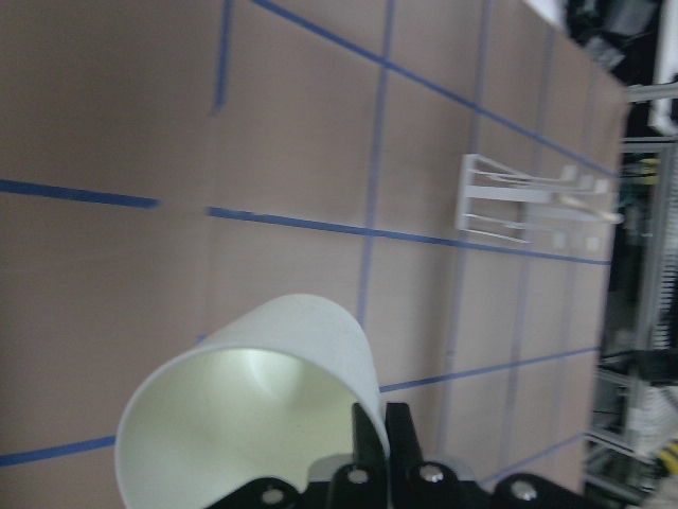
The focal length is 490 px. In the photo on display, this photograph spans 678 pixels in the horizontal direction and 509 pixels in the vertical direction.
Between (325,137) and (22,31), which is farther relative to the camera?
(325,137)

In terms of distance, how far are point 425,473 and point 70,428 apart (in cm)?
42.9

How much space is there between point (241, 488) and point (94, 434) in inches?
16.14

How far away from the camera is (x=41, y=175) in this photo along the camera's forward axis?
39.6 centimetres

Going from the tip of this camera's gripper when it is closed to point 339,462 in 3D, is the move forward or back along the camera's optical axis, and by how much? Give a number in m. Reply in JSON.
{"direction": "back", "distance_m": 0.031}

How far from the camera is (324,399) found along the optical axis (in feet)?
0.692

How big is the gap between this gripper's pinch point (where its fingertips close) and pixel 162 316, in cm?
34.8

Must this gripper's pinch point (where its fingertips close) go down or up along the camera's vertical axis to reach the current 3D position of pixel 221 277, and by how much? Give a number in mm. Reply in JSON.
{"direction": "up", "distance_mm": 36}

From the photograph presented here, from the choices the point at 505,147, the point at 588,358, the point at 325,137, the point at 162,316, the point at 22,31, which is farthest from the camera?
the point at 588,358

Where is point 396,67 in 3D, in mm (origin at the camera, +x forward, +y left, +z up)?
(533, -58, 203)

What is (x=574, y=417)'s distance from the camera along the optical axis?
790 mm

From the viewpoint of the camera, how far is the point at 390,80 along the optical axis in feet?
1.742

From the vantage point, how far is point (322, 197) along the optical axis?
20.17 inches

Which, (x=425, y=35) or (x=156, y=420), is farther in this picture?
(x=425, y=35)

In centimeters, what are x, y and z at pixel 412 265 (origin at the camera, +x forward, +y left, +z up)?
(57.7, -8.1, -1.4)

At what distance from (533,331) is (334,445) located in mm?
580

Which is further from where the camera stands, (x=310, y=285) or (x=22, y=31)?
(x=310, y=285)

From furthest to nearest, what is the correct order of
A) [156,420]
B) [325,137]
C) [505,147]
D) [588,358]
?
[588,358] → [505,147] → [325,137] → [156,420]

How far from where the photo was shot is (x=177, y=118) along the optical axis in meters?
0.439

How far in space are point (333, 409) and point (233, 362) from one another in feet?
0.153

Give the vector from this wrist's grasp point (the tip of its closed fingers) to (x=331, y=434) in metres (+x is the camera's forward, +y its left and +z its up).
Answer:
(0.040, 0.017, -0.015)

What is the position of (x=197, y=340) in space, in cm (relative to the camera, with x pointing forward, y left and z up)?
(47.5, 14.2, -8.4)

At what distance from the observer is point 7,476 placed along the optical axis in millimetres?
413

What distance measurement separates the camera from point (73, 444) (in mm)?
435

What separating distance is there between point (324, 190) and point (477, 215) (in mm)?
212

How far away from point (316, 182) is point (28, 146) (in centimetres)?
25.3

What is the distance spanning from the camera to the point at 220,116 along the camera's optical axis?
1.495 feet
